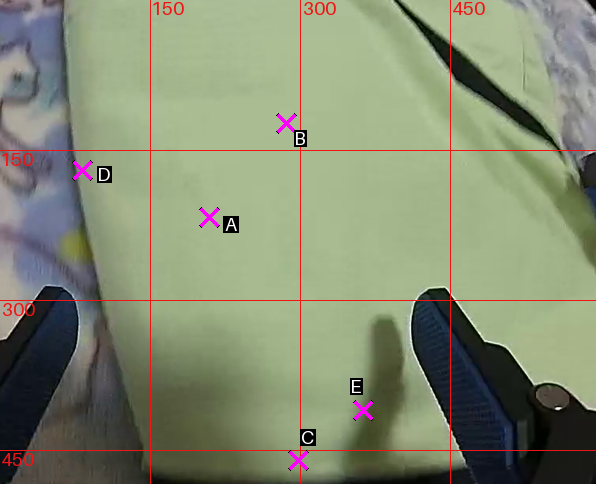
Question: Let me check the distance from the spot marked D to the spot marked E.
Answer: 110 millimeters

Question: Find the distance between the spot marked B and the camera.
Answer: 155 millimeters

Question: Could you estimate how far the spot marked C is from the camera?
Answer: 119 millimeters

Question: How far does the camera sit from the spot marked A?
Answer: 133 millimeters

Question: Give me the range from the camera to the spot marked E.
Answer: 129 millimeters

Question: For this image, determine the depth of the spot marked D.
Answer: 139 millimeters

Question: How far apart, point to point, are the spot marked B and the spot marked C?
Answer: 103 millimeters

